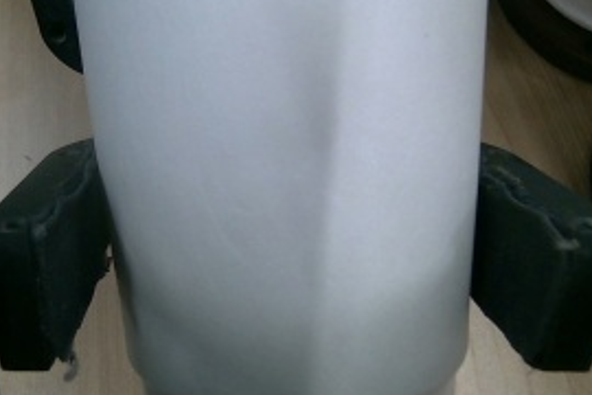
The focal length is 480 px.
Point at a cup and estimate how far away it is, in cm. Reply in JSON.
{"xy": [277, 99], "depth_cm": 6.0}
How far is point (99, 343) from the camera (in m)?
0.159
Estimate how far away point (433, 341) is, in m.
0.073
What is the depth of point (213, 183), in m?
0.064
